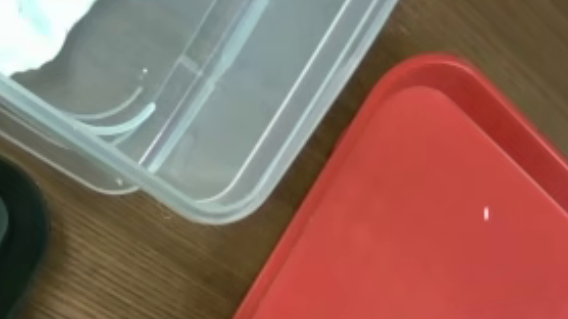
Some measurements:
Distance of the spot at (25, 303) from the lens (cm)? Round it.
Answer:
26
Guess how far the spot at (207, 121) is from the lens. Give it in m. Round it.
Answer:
0.29
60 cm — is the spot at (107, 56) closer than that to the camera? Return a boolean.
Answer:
True
